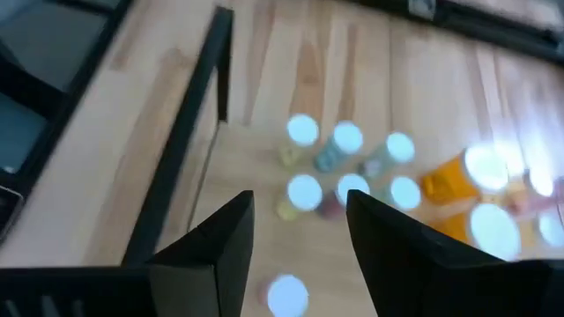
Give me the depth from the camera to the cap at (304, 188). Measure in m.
approx. 0.211 m
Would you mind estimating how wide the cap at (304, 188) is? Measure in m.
approx. 0.027 m
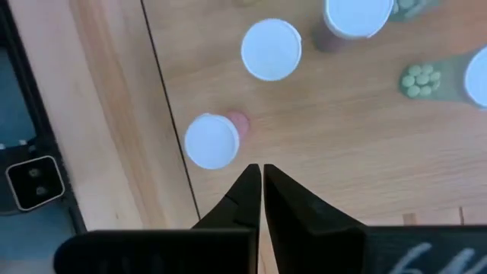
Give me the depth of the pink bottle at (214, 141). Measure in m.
approx. 0.121 m
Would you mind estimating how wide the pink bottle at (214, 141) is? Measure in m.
approx. 0.026 m
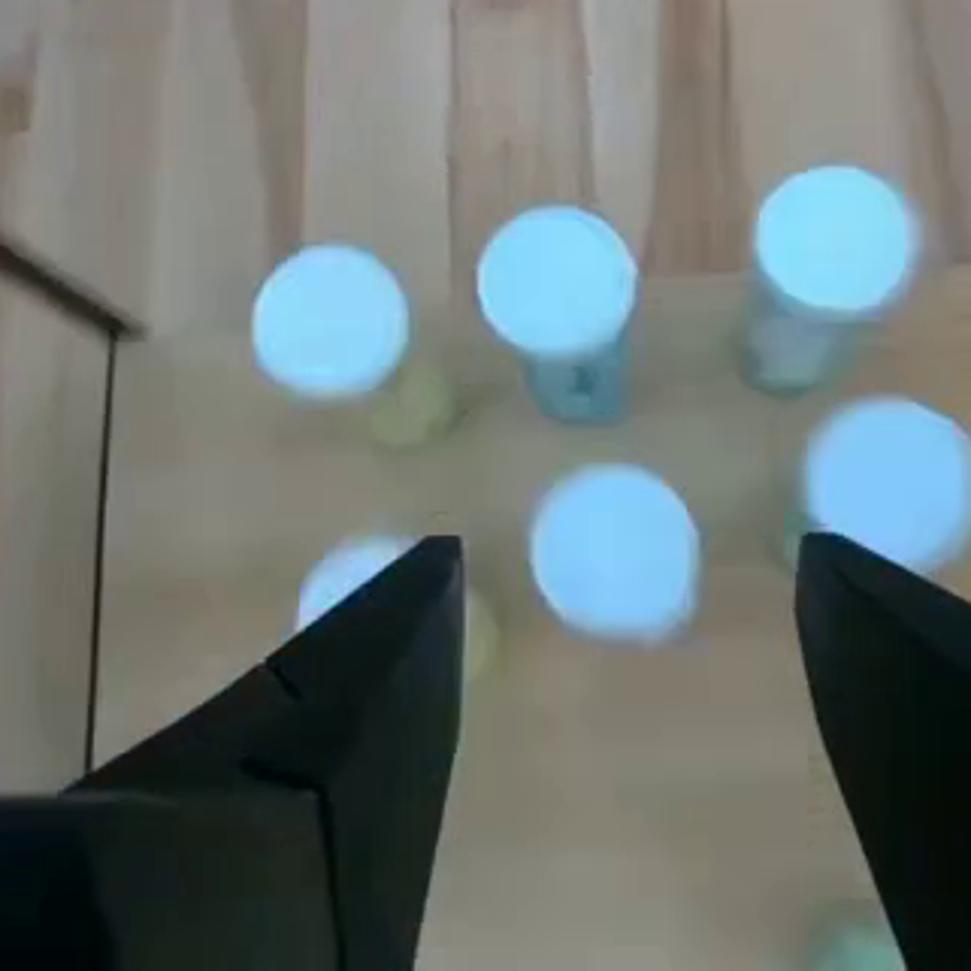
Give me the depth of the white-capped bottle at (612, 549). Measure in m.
approx. 0.154 m
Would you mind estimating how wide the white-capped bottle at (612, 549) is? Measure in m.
approx. 0.027 m
